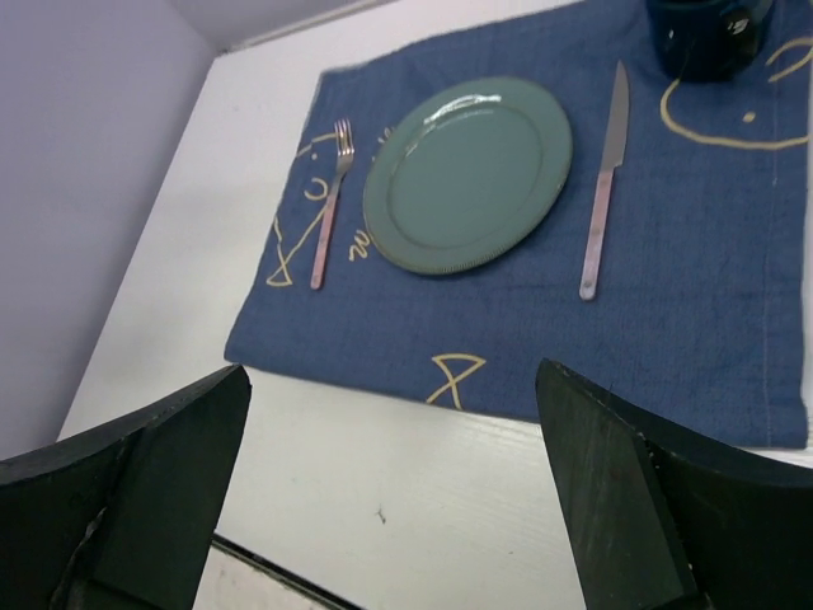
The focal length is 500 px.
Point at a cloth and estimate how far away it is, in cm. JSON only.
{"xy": [690, 329], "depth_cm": 35.0}
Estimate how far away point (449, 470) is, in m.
0.408
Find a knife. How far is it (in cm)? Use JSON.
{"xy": [619, 108], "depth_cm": 43.6}
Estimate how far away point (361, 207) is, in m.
0.552
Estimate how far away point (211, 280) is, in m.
0.659
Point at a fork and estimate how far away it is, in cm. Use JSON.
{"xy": [346, 151], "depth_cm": 59.3}
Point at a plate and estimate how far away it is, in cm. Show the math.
Location: (470, 172)
Edges: (372, 238), (563, 111)
Size in pixels = sqrt((563 - 372)^2 + (238 - 111)^2) = 229 px
Real size: about 21.7 cm
Depth = focal length * real size / size in pixels = 500 * 21.7 / 229 = 47.4 cm
